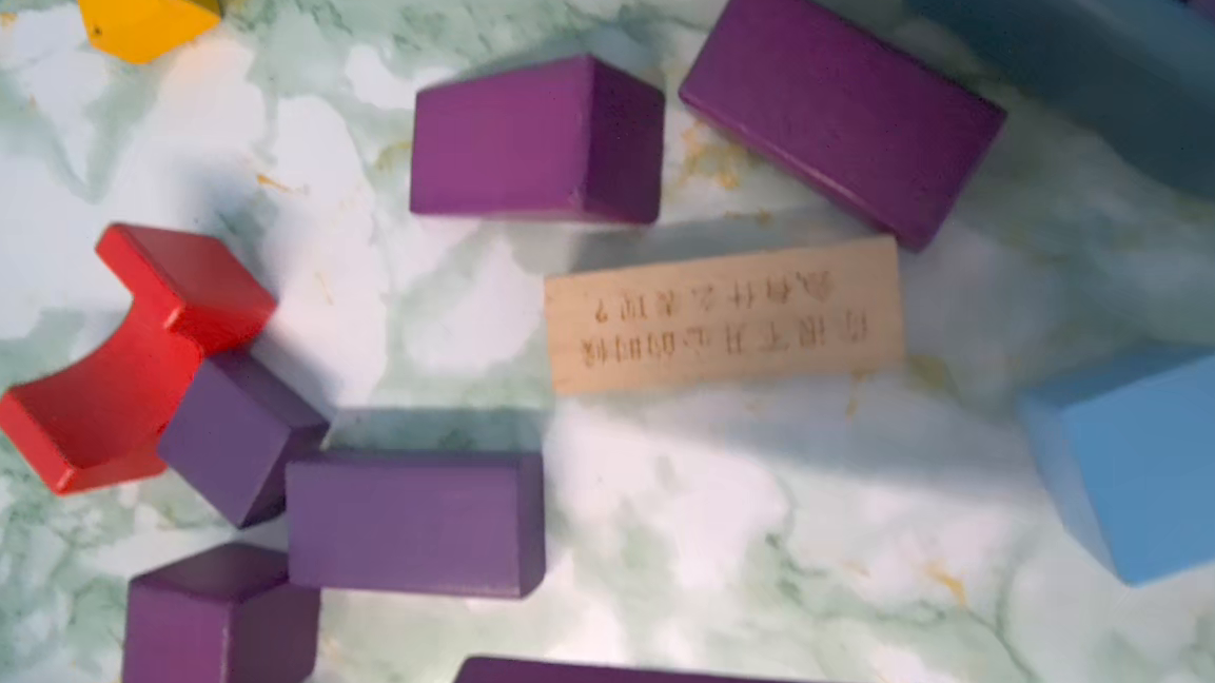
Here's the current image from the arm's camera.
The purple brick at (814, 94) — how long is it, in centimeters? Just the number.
5.9
